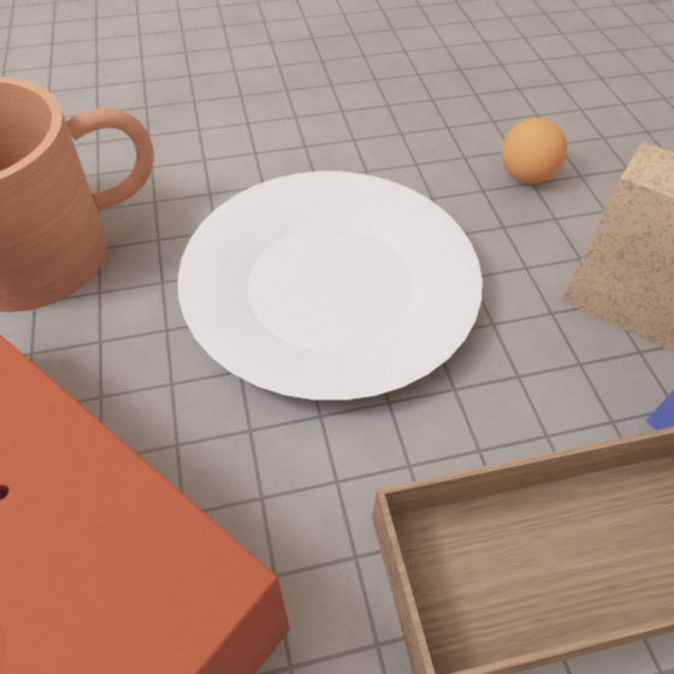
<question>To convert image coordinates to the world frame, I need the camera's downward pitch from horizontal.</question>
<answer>~54 deg.</answer>
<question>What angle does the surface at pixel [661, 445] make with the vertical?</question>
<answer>~0 deg.</answer>
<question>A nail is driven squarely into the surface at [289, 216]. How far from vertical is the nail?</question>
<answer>~25 deg.</answer>
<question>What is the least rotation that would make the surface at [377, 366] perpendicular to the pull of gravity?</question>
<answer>~17 deg.</answer>
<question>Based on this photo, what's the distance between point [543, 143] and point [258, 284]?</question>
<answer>~192 mm.</answer>
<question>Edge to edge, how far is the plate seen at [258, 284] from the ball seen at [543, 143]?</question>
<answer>~61 mm.</answer>
